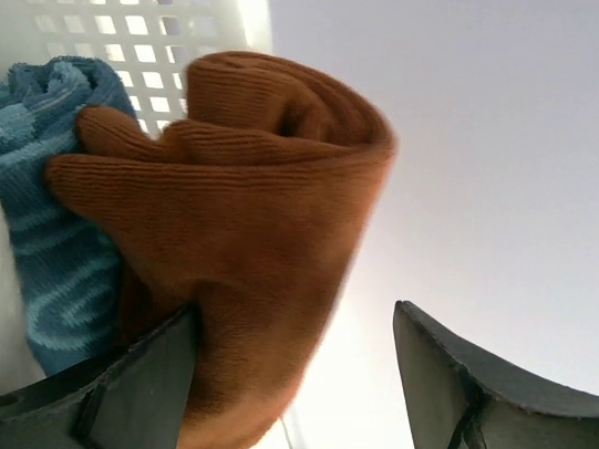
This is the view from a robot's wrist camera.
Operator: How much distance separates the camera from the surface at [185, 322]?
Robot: 13.0 centimetres
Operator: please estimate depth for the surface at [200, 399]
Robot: 14.0 centimetres
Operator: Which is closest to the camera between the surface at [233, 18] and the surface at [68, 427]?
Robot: The surface at [68, 427]
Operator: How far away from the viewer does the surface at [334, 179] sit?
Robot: 10.6 centimetres
